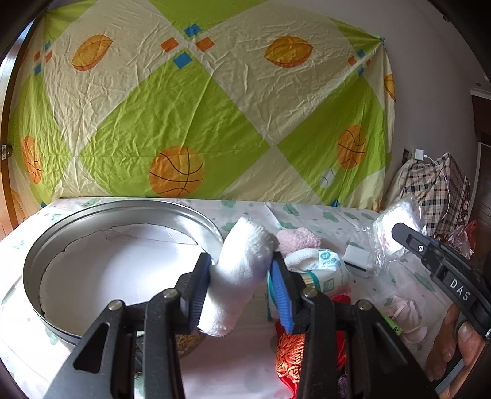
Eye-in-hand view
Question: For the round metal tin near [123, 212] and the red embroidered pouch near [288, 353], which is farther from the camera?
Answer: The round metal tin is further.

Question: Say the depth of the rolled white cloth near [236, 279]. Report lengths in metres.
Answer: 0.107 metres.

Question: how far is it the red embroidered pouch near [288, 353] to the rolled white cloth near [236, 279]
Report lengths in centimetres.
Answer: 9.1 centimetres

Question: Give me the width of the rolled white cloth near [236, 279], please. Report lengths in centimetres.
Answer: Looks like 3.1 centimetres.

